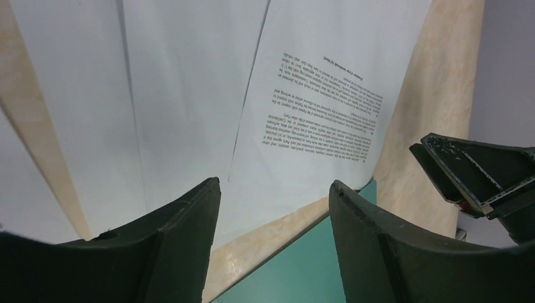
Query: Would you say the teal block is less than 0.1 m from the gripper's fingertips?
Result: no
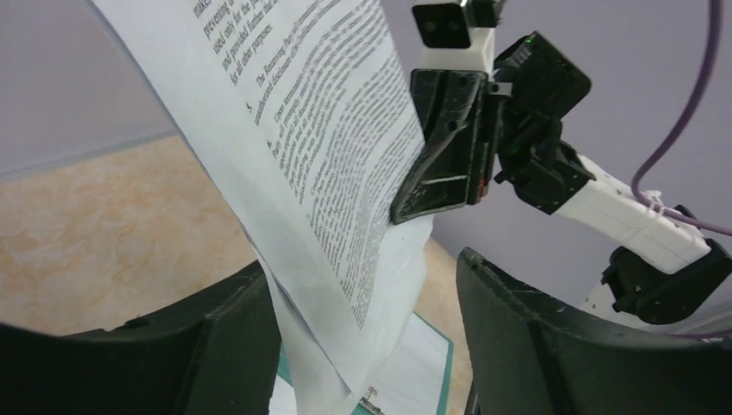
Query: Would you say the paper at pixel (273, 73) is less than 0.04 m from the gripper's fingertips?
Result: no
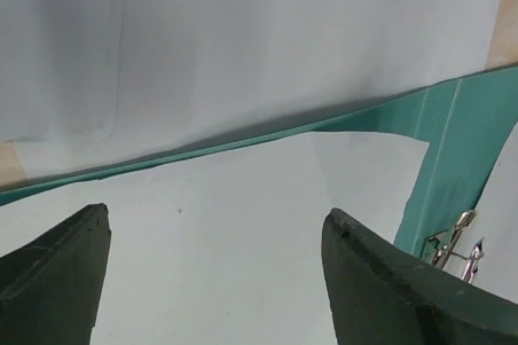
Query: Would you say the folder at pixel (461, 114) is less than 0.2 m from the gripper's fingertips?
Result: yes
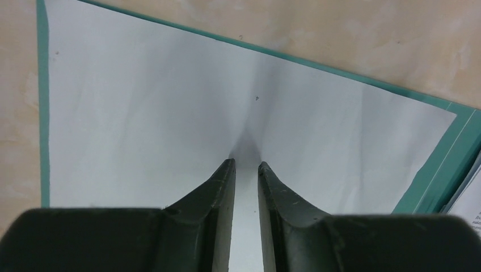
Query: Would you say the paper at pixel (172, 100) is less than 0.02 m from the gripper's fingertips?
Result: no
